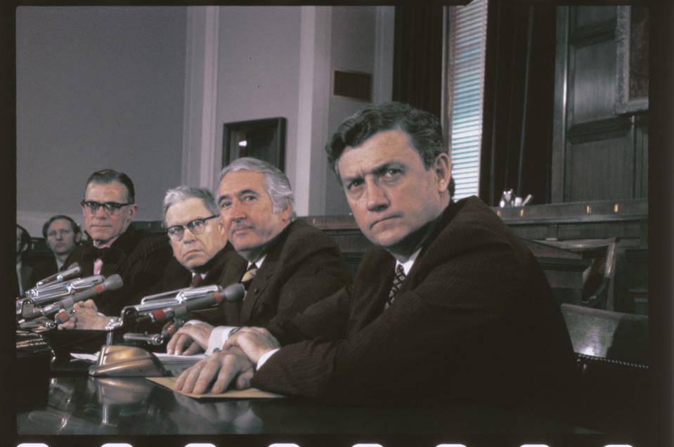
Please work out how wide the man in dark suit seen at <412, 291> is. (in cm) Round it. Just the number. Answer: 56
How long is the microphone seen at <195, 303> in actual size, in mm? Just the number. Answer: 225
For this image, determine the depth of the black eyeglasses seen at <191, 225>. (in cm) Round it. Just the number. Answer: 270
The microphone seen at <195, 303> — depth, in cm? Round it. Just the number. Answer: 204
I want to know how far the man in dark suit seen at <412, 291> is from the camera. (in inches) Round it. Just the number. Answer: 74
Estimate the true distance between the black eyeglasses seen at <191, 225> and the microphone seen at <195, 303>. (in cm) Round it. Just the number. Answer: 69
